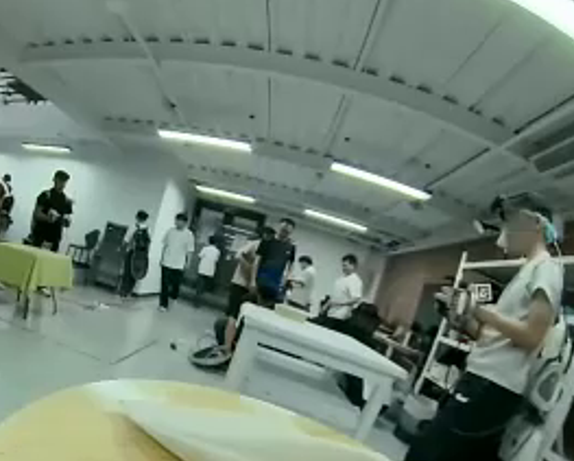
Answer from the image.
estimated depth of pixel (273, 379) - 126cm.
range pixel (49, 116) to pixel (94, 97) - 155cm.
camera range to pixel (350, 167) - 450cm.
pixel (49, 116) depth - 508cm.
farthest of pixel (210, 217) and pixel (94, 97) - Pixel (210, 217).
distance camera to pixel (271, 394) - 114cm.
pixel (20, 315) depth - 243cm.
